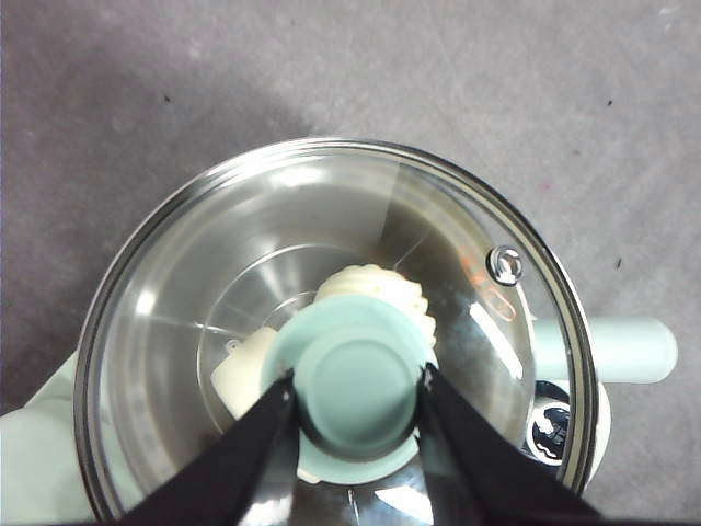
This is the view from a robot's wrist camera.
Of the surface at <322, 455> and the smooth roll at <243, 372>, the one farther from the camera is the smooth roll at <243, 372>.
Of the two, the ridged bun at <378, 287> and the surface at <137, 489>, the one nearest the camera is the surface at <137, 489>.
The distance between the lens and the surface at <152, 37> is 336 mm.
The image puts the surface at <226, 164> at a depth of 159 mm.
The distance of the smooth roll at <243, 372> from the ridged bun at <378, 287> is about 61 mm.
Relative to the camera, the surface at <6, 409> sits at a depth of 286 mm.
